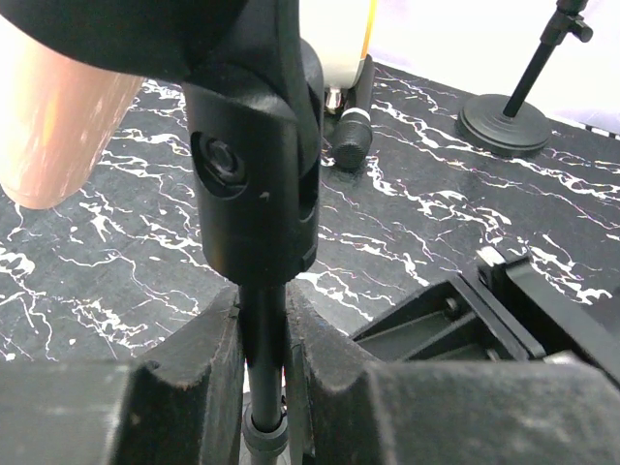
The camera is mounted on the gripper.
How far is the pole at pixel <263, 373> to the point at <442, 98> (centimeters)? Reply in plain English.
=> Best guess: 57.4 centimeters.
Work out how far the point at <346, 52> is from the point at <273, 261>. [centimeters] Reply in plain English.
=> Close to 41.8 centimeters.
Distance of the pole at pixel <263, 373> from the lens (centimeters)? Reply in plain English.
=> I'd say 11.4 centimeters.
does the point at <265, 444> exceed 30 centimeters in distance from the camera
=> No.
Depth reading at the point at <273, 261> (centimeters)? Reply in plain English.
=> 9.1 centimeters or so.
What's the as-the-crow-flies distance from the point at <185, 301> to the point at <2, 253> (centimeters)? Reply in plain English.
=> That's roughly 19.1 centimeters.
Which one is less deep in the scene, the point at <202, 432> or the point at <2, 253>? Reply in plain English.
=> The point at <202, 432> is nearer the lens.
